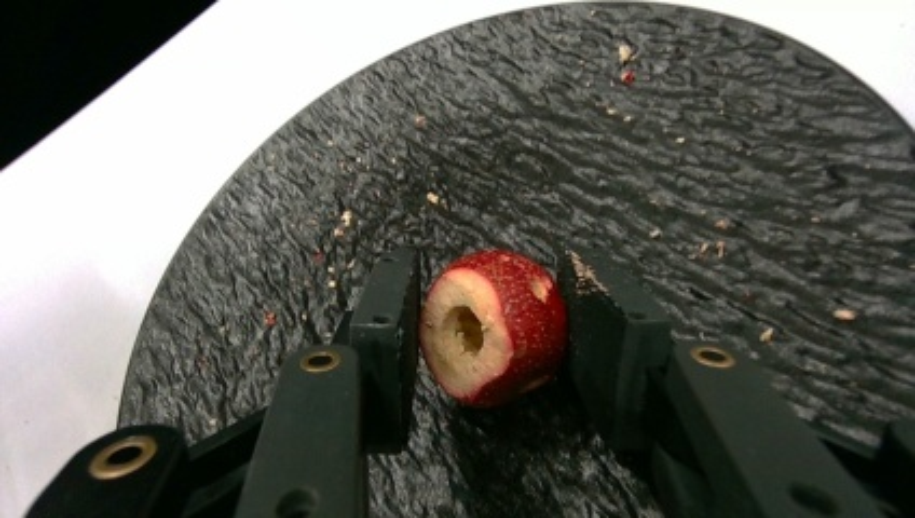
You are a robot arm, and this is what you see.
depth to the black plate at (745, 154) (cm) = 11.0
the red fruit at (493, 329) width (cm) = 2.8
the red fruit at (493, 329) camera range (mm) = 84
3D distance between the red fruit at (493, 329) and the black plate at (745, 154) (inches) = 3.0
